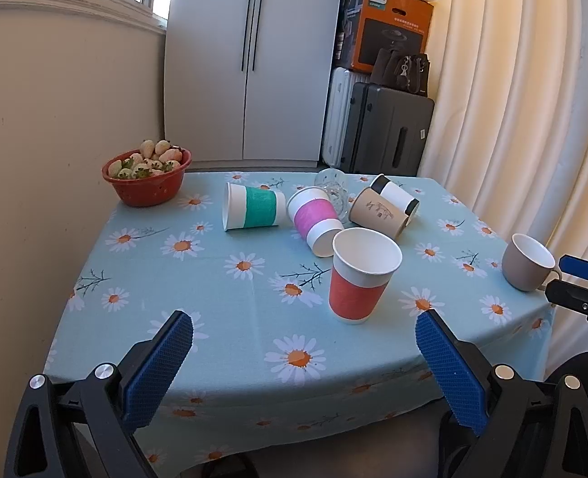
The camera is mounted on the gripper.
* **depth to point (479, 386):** 59 millimetres
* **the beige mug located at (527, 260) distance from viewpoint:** 332 millimetres
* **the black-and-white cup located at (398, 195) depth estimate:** 486 millimetres
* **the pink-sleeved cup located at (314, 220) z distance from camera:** 390 millimetres
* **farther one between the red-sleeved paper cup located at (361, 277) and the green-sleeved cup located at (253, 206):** the green-sleeved cup
